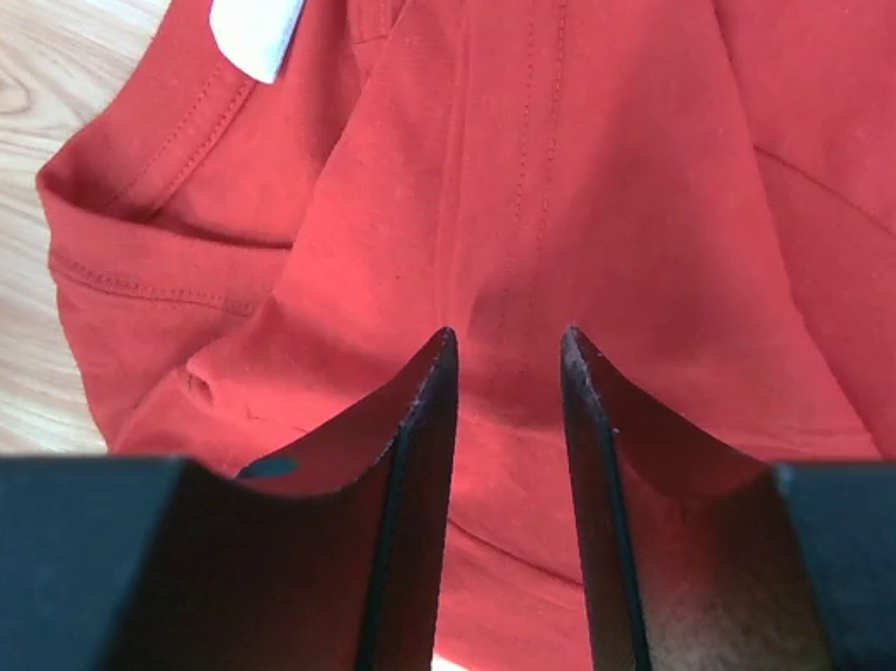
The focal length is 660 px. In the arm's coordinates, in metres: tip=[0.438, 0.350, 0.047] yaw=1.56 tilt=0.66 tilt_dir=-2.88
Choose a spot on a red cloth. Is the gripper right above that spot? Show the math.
Red cloth: at (716, 109)
Going straight down, the gripper lands at: (514, 340)
Offset right in the image ~ 0.042 m
Offset up in the image ~ 0.053 m
Image right, in the arm's axes = (cos(yaw), sin(yaw)) = (cos(1.56), sin(1.56)) = (0.011, 1.000)
Image up, in the arm's axes = (-sin(yaw), cos(yaw)) = (-1.000, 0.011)
Move = offset right * image right + offset up * image up = 0.042 * (0.011, 1.000) + 0.053 * (-1.000, 0.011) = (-0.053, 0.043) m
New position = tip + move = (0.438, 0.350) + (-0.053, 0.043) = (0.385, 0.393) m
Distance to move = sqrt((-0.053)**2 + 0.043**2) = 0.068 m
Lined up (within 0.02 m)? 0.068 >= 0.02, so no
